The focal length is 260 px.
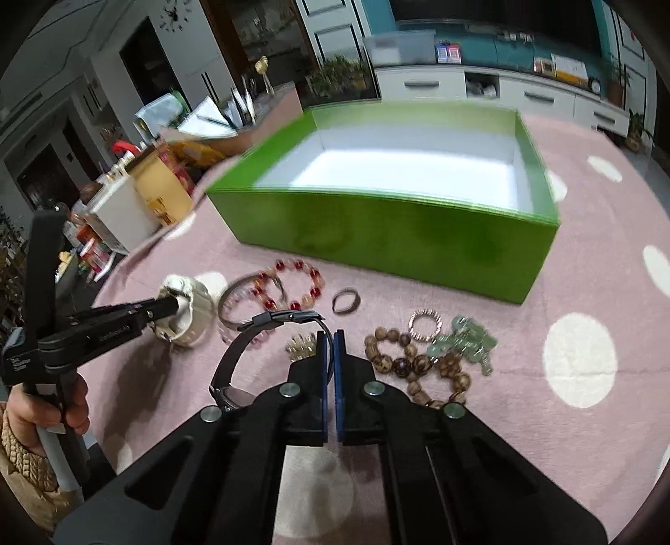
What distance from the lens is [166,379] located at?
180 millimetres

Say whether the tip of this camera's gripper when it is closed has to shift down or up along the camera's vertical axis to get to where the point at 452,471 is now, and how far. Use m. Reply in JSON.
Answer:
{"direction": "down", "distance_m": 0.017}

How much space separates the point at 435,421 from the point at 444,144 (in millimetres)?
303

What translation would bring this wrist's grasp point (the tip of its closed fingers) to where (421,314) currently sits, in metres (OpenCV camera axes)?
(0.058, -0.009, 0.033)

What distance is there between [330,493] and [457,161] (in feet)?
1.099

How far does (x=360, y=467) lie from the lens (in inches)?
4.37

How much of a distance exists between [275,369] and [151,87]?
4.328 meters

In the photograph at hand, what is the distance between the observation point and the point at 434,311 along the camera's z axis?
15.8 cm

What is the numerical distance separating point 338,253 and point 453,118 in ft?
0.700

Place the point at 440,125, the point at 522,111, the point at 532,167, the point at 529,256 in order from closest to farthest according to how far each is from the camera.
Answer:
1. the point at 529,256
2. the point at 532,167
3. the point at 440,125
4. the point at 522,111

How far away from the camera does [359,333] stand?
167mm

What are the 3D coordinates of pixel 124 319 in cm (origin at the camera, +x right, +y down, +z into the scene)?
(-13.4, 3.0, 12.5)

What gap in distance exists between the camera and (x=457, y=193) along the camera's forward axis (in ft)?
0.743

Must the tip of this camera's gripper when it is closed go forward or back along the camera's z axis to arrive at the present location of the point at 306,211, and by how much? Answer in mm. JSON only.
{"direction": "forward", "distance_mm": 45}

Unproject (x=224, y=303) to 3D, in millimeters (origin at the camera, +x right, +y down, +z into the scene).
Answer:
(-92, 27, 208)

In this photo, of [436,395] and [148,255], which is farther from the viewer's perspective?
[148,255]

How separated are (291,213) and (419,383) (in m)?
0.142

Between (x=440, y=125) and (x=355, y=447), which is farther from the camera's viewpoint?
(x=440, y=125)

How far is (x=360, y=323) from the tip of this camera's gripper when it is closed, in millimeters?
47

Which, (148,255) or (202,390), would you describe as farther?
(148,255)

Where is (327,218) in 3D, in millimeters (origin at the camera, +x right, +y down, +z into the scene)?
(-3, -36, 170)

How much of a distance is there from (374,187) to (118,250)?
1.701 feet

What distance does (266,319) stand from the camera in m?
0.138

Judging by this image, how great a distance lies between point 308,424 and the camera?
69mm

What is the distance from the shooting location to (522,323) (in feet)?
0.440

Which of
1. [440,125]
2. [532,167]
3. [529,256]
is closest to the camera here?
[529,256]

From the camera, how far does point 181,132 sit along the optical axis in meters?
0.341
